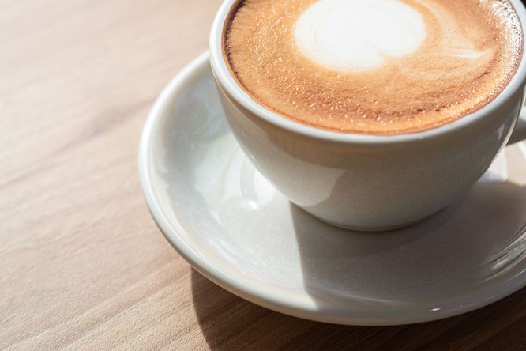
Prompt: In this picture, how far from the camera is the coffee cup at pixel (385, 77), in centimeters?
Response: 37.4

Prompt: Find the depth of the coffee crema at pixel (374, 40). In centimeters, please.
Response: 38.8

Prompt: Quick one: depth of the saucer at pixel (350, 258), in centimeters?
Response: 38.2

Prompt: Estimate how far the cup rim at pixel (362, 137) lies from the coffee crema at pixel (374, 40) in the physical scene. In centimeters, please.
Response: 4.8

